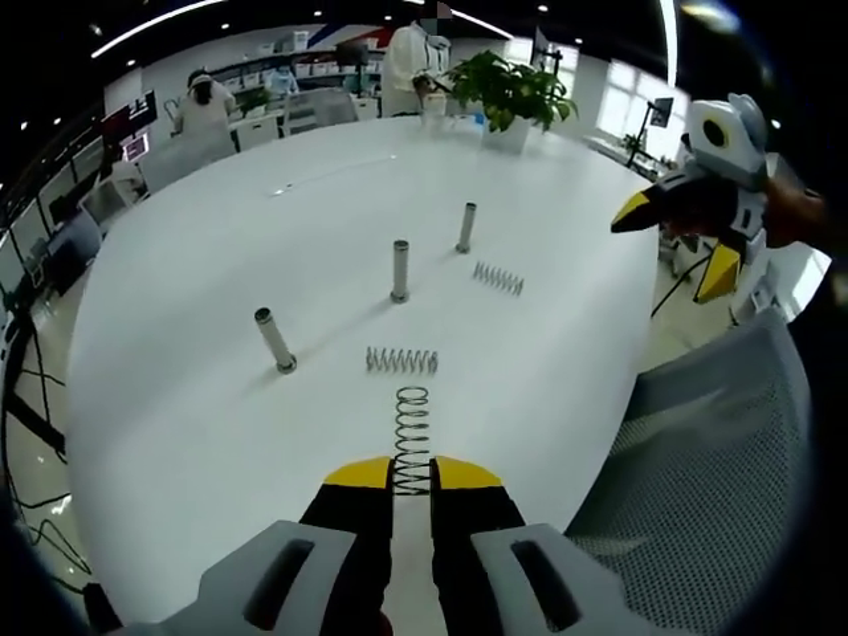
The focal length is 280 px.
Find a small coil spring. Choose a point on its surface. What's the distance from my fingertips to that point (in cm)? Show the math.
Where the fingertips would meet: at (424, 461), depth ≈ 11.6 cm
Small coil spring: at (496, 277), depth ≈ 27.9 cm
Forward = object depth - fingertip depth = 27.9 - 11.6 = 16.3 cm
Right of the fingertips ≈ 7.8 cm
Down from the fingertips ≈ -11.3 cm
Straight-line distance = √(forward² + right² + down²) = √(16.3² + 7.8² + (-11.3)²) = 21.3 cm
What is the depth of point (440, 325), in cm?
23.7
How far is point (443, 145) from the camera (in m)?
0.665
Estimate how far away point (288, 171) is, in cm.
49.4
